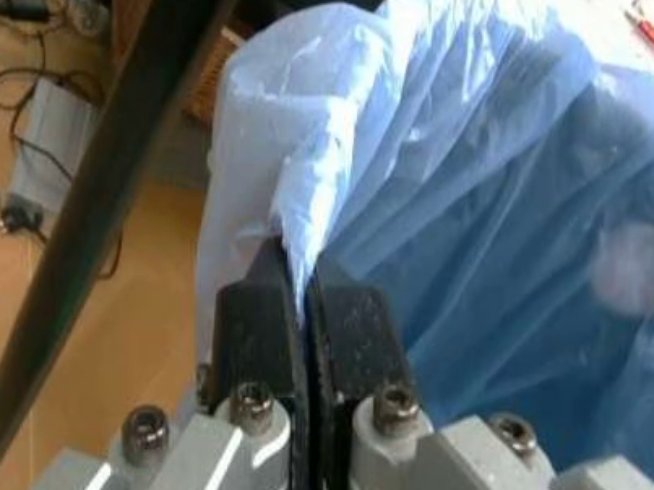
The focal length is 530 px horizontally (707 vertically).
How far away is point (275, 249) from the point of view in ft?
0.412

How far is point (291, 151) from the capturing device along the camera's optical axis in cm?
13.8

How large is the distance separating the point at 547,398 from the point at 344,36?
153mm

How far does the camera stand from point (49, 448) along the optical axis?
75.9 cm

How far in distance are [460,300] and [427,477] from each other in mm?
154

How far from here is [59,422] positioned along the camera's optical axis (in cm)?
79.2

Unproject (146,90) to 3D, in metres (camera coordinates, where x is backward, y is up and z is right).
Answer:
(-0.337, 0.077, -0.119)

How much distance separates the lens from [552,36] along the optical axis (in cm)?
20.8

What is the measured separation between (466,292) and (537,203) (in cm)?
3.8

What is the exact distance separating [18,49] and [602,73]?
1.189m

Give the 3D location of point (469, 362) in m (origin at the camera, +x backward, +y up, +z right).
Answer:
(-0.239, -0.039, 0.061)

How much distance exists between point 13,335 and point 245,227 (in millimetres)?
395

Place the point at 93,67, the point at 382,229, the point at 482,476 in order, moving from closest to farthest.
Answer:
the point at 482,476, the point at 382,229, the point at 93,67

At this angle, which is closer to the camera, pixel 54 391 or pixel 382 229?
pixel 382 229

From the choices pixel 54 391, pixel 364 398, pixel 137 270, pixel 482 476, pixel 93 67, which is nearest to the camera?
pixel 482 476

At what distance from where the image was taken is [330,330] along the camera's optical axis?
10.9 centimetres

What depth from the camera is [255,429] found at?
89mm

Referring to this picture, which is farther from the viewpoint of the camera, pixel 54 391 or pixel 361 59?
pixel 54 391

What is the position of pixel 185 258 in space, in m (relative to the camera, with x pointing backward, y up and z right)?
(-1.118, -0.022, -0.307)

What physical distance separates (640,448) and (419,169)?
12.3 centimetres

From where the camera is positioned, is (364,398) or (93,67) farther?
(93,67)

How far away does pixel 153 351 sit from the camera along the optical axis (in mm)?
967

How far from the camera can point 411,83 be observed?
0.184 meters
